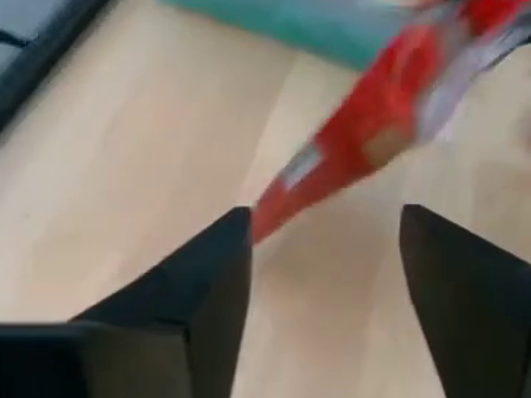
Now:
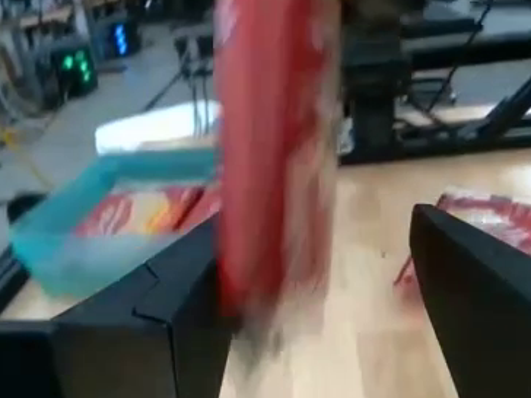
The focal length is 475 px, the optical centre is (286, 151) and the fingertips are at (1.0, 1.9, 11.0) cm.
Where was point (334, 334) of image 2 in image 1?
[455, 150]
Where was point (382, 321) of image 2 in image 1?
[511, 153]
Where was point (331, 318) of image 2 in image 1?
[457, 131]
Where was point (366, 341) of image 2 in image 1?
[487, 170]
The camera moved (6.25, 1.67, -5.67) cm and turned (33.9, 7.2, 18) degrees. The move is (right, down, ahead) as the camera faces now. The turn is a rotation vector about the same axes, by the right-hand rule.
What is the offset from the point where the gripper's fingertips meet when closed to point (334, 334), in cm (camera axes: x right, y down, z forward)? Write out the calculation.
Same point in image 1: (455, 150)
Lens distortion: small
With the camera's turn undone = (455, 150) rotated by (-33.9, -7.2, -18) degrees = (449, 401)
Disparity in x = 449 - 334 = 115 px
Pixels from centre = 449 - 286 = 163 px
Depth = (focal length * move right - pixels from centre * move ahead) / disparity = (475 * 6.25 - 163 * (-5.67)) / 115 = (2968.75 - (-924.21)) / 115 = 3892.96 / 115 = 33.9 cm
Right of the camera = (x - centre x) * depth / focal length = (334 - 286) * 33.9 / 475 = 3.4 cm
Down from the camera = (y - centre y) * depth / focal length = (334 - 151) * 33.9 / 475 = 13.1 cm
From the fingertips = (right, down, depth) - fingertips = (3.4, 13.1, 33.9) - (1.0, 1.9, 11.0) = (2.4, 11.2, 22.9) cm
If I closed now, would that point be between the fingertips? no
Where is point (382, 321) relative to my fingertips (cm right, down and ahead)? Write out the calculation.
Same point in image 1: (511, 153)
Lens distortion: small
With the camera's turn undone = (511, 153) rotated by (-33.9, -7.2, -18) degrees = (504, 383)
Disparity in x = 504 - 382 = 122 px
Pixels from centre = 504 - 286 = 218 px
Depth = (focal length * move right - pixels from centre * move ahead) / disparity = (475 * 6.25 - 218 * (-5.67)) / 122 = (2968.75 - (-1236.06)) / 122 = 4204.81 / 122 = 34.5 cm
Right of the camera = (x - centre x) * depth / focal length = (382 - 286) * 34.5 / 475 = 7.0 cm
Down from the camera = (y - centre y) * depth / focal length = (321 - 151) * 34.5 / 475 = 12.3 cm
From the fingertips = (right, down, depth) - fingertips = (7.0, 12.3, 34.5) - (1.0, 1.9, 11.0) = (6.0, 10.4, 23.5) cm
If I closed now, would that point be between the fingertips? no
